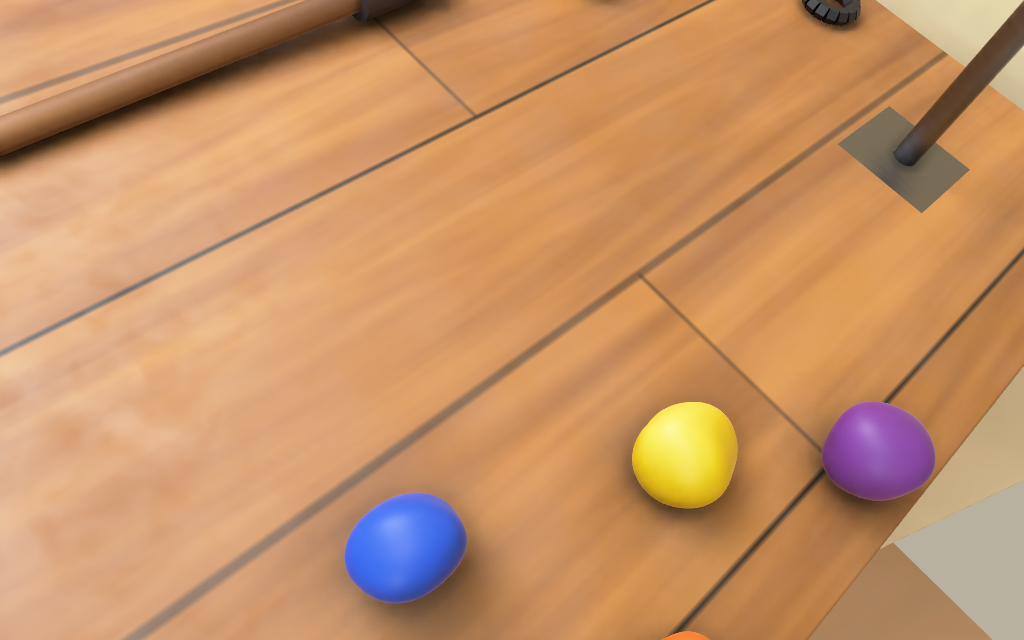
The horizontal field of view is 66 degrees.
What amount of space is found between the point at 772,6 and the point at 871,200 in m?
0.18

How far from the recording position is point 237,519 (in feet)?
1.01

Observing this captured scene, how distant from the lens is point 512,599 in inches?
12.32

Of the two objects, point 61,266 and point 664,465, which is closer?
point 664,465

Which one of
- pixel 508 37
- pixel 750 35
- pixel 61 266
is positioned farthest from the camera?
pixel 750 35

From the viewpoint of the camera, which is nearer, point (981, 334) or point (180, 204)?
point (180, 204)

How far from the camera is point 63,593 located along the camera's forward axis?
0.28 meters

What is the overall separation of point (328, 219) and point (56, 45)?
17.5cm

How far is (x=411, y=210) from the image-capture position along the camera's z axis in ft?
1.32

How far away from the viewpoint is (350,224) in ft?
1.28

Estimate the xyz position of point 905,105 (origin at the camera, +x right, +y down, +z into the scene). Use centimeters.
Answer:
(26.6, -14.5, 53.7)

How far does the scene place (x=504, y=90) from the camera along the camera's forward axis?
0.46 metres

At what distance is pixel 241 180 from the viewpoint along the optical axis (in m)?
0.39

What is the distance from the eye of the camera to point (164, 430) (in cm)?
32.0

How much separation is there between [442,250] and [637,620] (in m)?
0.19

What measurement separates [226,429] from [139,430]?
3.3 centimetres

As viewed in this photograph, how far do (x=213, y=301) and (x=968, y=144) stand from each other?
482mm

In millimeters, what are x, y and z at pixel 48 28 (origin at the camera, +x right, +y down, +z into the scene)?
(-244, -153, 418)

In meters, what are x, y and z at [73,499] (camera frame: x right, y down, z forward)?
(-0.165, 0.068, 0.299)

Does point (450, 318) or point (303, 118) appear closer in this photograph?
point (450, 318)

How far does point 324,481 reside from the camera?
322 mm

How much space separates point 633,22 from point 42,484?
16.84 inches

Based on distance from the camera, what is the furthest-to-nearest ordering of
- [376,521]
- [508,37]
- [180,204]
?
[508,37]
[180,204]
[376,521]
